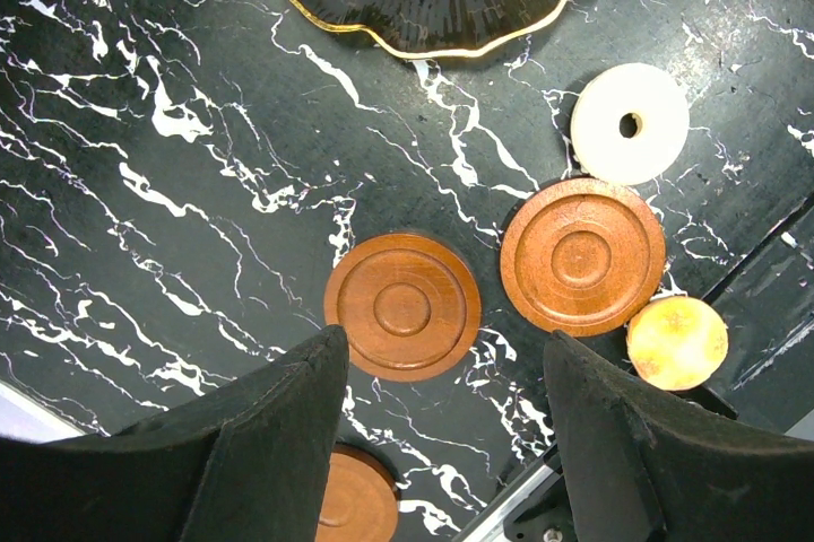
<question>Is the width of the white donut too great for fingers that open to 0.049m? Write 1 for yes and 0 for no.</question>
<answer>1</answer>
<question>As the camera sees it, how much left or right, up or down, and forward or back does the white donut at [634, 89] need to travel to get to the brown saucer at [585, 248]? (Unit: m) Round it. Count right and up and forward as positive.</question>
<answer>(-0.02, -0.09, +0.05)</answer>
